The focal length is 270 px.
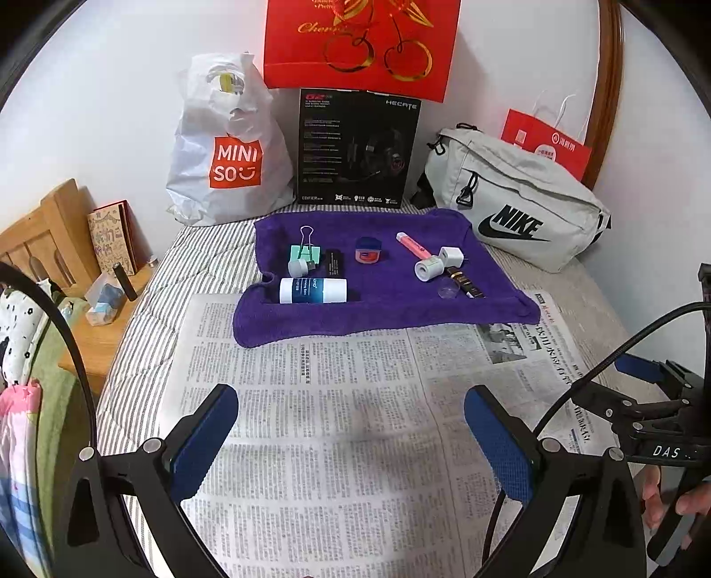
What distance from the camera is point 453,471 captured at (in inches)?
8.00

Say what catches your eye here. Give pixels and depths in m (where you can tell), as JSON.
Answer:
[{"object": "white bottle", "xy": [313, 289], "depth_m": 0.296}, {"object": "white shopping bag", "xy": [221, 147], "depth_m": 0.338}, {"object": "red gift bag", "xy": [360, 45]}, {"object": "newspaper", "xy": [337, 400], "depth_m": 0.250}, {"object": "black box", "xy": [355, 150], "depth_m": 0.435}, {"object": "dark tube", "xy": [465, 282], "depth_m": 0.366}]

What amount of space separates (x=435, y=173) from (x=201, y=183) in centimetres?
44.0

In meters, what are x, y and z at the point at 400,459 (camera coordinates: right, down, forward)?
(0.042, 0.132, 0.210)

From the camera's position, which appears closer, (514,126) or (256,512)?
(256,512)

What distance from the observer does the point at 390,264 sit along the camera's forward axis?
39.1 centimetres

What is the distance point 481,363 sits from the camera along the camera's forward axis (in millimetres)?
291

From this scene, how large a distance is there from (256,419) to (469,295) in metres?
0.307

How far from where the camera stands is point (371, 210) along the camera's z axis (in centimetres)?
51.8

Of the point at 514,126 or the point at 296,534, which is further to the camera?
the point at 514,126

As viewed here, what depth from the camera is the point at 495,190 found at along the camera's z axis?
40.5cm

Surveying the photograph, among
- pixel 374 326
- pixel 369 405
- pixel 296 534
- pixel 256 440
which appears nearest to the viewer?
pixel 296 534

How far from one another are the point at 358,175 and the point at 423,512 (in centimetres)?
51.6

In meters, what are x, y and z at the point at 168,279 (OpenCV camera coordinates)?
(-0.274, -0.043, 0.342)

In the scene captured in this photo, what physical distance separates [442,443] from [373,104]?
496 mm

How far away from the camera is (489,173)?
0.402 meters

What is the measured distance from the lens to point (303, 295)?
0.967 ft

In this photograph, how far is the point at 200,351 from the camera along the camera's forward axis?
26.7 cm
